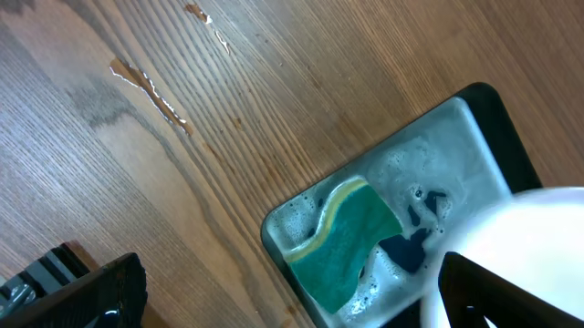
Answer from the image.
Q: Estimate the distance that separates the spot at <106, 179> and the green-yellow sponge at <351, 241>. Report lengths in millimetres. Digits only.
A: 236
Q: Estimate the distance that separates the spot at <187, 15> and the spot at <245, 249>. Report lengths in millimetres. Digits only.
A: 234
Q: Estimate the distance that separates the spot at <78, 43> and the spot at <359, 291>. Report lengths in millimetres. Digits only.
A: 363
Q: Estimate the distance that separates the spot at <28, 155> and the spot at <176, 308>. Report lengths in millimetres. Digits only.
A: 196
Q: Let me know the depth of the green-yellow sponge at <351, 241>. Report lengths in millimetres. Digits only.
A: 275
